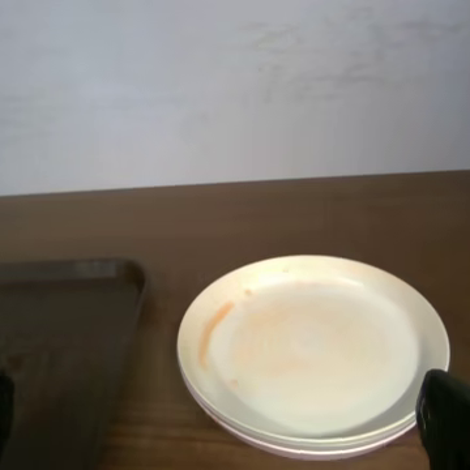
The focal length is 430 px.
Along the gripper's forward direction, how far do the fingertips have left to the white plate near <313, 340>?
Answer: About 19.1 cm, forward only.
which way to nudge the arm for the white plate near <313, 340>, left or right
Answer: Going by the photo, right.
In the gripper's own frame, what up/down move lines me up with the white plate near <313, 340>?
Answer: Move the gripper 13.9 cm down.
